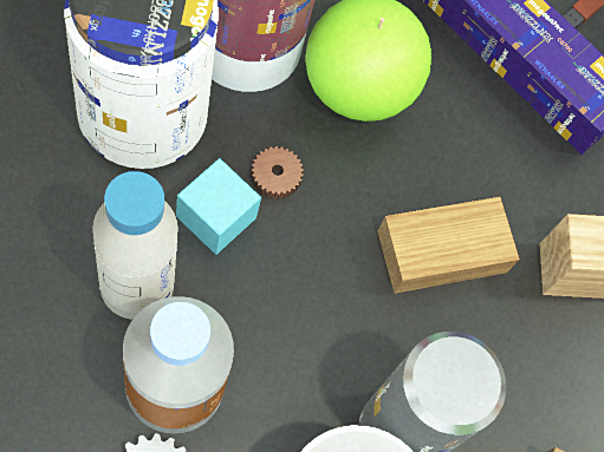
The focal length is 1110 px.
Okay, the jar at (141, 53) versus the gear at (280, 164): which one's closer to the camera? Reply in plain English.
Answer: The closer one is the jar.
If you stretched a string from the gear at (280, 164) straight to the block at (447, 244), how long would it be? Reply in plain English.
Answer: Around 4.7 inches, point to point.
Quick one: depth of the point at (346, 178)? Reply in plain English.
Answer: Roughly 28.8 inches from the viewpoint.
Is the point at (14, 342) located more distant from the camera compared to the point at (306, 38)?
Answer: Nope.
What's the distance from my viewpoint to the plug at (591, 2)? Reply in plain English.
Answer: Maybe 31.5 inches.
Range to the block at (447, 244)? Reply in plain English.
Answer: About 27.4 inches.
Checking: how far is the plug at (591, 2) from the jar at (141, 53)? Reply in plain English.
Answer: It's about 14.6 inches.
